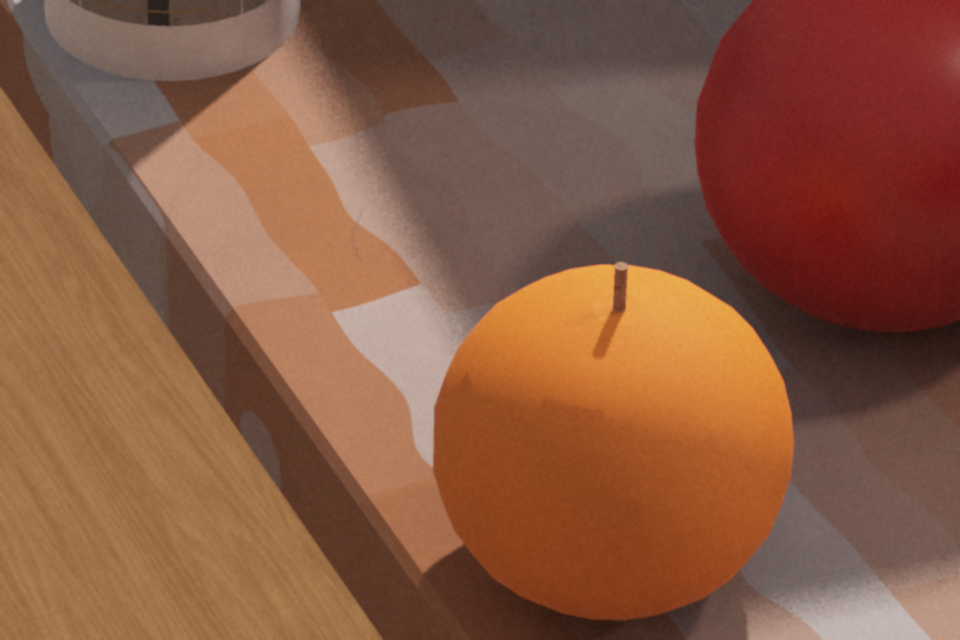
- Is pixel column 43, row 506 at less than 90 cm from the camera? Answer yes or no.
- No.
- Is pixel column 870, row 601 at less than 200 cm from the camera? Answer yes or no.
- Yes.
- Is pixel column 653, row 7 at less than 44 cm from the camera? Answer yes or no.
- No.
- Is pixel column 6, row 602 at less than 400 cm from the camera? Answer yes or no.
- Yes.
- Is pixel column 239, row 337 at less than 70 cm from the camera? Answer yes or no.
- No.
